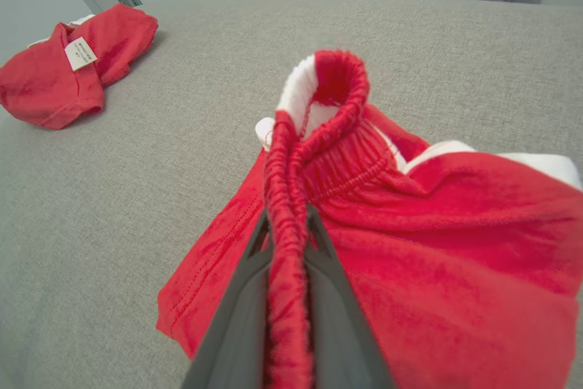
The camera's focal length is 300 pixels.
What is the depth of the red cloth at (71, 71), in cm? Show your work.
True span: about 19.1 cm
Edge pixels: (8, 111), (156, 20)
Apparent span = sqrt((156 - 8)^2 + (111 - 20)^2) = 174 px
Depth = focal length * true span / apparent span = 300 * 19.1 / 174 = 32.9 cm
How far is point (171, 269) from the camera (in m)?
0.195
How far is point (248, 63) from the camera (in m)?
0.285
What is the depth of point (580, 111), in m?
0.172
